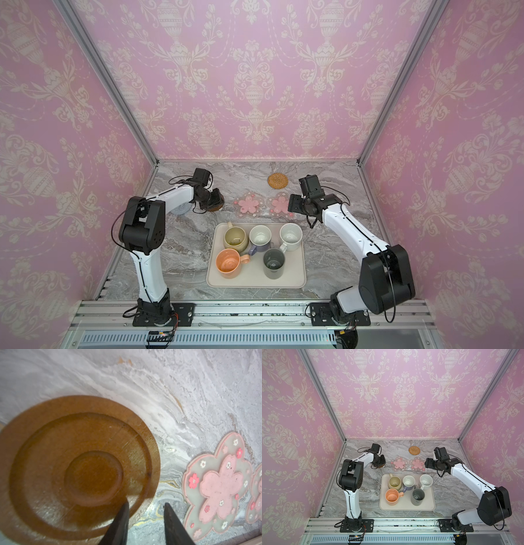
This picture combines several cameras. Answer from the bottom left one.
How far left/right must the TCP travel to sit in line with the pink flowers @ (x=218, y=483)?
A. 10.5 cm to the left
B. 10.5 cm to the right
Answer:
B
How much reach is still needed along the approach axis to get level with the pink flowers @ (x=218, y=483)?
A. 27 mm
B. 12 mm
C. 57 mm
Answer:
C
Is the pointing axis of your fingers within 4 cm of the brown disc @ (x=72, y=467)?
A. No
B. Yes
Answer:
A
